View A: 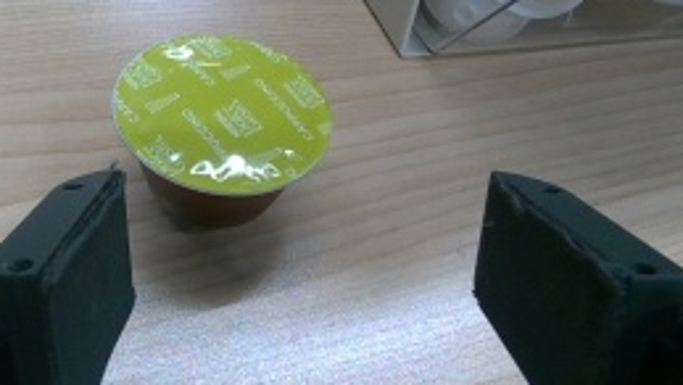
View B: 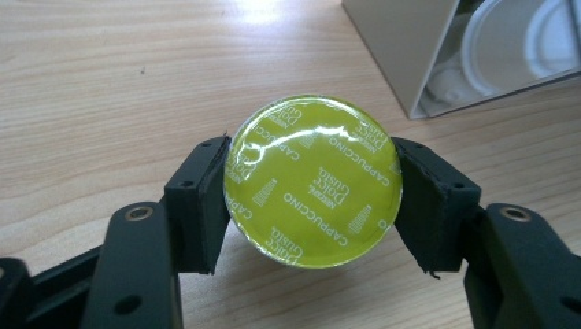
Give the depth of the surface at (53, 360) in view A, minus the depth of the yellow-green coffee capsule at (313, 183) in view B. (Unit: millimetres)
-21 millimetres
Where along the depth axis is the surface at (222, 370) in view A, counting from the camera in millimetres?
133 millimetres
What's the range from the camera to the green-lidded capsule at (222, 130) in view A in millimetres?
131 millimetres
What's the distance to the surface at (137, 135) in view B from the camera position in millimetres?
160 millimetres
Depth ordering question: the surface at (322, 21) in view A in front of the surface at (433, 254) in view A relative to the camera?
nope
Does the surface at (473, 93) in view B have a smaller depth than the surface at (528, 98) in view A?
yep
